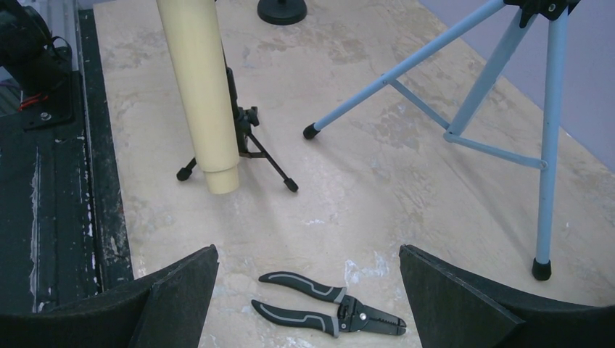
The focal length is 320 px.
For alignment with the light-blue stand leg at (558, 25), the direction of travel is right.
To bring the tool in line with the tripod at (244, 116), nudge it left.
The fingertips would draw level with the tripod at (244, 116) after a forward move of 27 cm.
